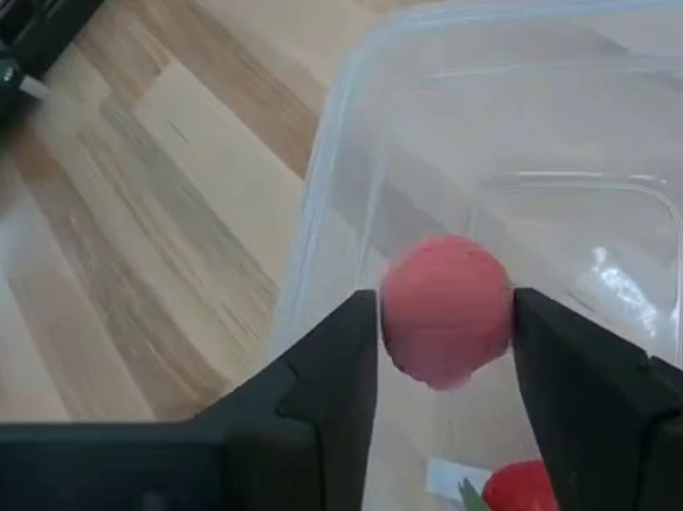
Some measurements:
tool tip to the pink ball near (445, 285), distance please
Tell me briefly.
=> The straight-line distance between the gripper tips and the pink ball near (445, 285) is 1.0 centimeters.
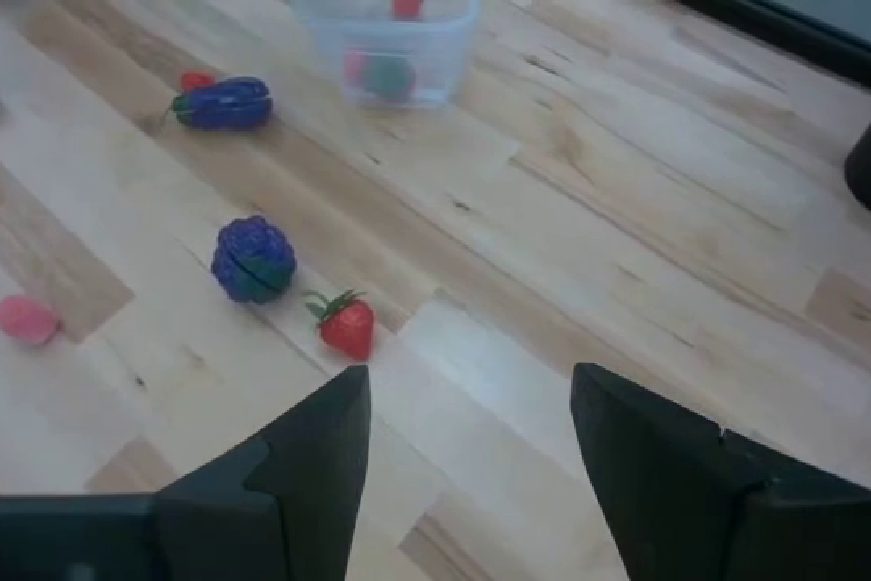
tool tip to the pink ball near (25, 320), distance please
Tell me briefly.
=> The straight-line distance between the gripper tips and the pink ball near (25, 320) is 32.0 centimeters.
